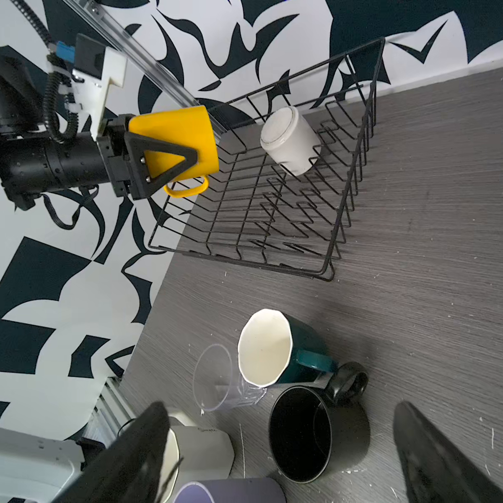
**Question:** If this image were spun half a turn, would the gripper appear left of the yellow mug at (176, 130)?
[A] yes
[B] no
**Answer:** [A] yes

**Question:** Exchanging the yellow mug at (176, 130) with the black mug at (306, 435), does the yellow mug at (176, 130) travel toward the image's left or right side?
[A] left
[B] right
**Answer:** [B] right

